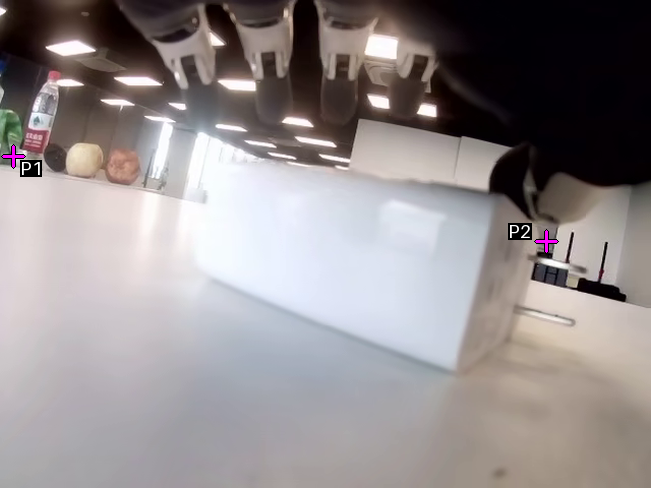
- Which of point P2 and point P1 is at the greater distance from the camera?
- point P2
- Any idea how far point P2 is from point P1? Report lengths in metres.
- about 5.26 m
